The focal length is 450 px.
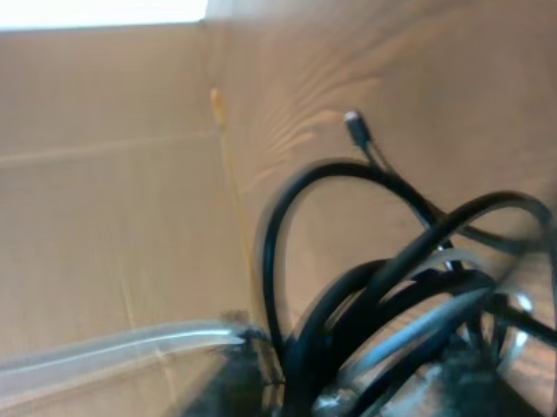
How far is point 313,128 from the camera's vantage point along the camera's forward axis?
1.361ft

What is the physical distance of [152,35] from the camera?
33.14 inches

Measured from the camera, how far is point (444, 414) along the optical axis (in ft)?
0.21

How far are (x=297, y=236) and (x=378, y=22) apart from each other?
0.975 feet

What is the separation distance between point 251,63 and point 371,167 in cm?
31.4

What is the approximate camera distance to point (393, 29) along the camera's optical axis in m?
0.26

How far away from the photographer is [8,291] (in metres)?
0.74

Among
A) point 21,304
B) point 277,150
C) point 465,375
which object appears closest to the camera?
point 465,375

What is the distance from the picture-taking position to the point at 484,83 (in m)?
0.20

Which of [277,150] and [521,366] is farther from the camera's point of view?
[277,150]

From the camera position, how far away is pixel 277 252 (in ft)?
2.06

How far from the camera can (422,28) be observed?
0.23 m

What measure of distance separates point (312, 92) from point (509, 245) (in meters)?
0.24

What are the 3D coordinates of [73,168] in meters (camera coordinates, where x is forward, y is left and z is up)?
(0.782, 0.331, 0.066)

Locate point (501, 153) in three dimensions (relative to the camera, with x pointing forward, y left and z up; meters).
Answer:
(0.194, -0.103, 0.025)

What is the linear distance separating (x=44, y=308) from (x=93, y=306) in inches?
2.65

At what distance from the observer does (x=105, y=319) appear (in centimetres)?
76.9

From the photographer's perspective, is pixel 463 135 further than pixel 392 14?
No

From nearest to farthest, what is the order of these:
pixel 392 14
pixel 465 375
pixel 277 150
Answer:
pixel 465 375 < pixel 392 14 < pixel 277 150

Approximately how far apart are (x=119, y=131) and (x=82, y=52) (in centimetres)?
14.8

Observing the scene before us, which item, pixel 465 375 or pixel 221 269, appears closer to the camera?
pixel 465 375

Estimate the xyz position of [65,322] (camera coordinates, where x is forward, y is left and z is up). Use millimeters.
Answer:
(754, 332, -181)

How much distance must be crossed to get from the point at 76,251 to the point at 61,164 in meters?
0.14
